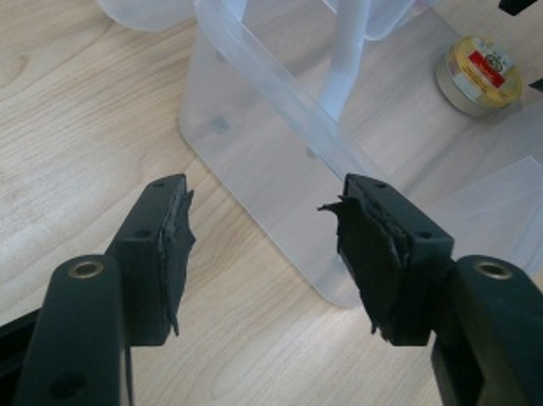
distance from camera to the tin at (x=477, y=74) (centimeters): 31.3
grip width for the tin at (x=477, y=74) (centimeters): 6.5
